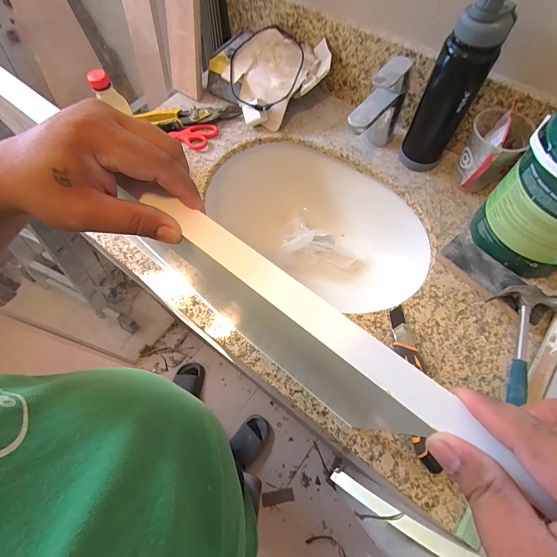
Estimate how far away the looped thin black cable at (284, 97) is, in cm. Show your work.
Endpoints: (266, 26), (266, 111)
Physical size ~ 17.8 cm
Apparent size = 111 - 26 = 85 px
Focal length ~ 320 px
Distance = focal length * physical size / apparent size = 320 * 17.8 / 85 = 67.0 cm
